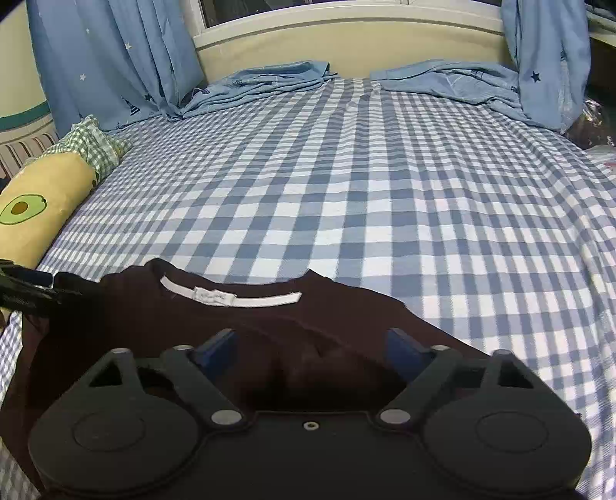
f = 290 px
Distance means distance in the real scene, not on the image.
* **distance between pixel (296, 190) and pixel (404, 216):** 16 centimetres.
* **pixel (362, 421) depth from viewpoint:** 5 centimetres.
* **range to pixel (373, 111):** 60 centimetres.
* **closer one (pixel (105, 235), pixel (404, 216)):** Pixel (404, 216).
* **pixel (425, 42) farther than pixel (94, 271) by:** 33 centimetres.
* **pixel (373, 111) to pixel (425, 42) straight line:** 47 centimetres.
